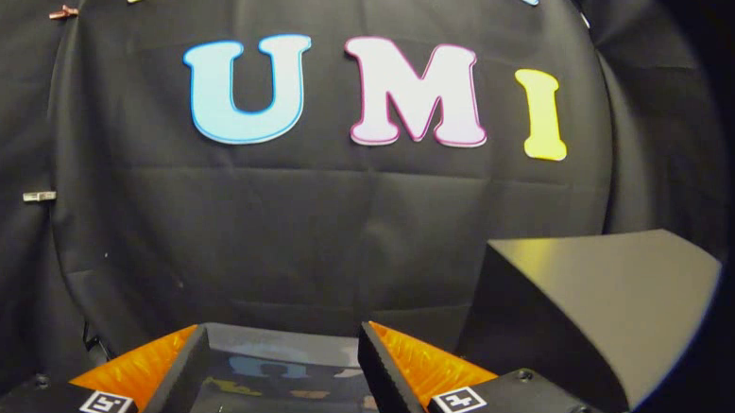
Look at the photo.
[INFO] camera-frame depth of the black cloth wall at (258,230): 71.9cm
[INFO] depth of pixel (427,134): 75.3cm
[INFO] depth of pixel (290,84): 68.2cm
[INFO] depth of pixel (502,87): 76.6cm
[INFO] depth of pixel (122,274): 68.6cm
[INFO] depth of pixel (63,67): 51.6cm
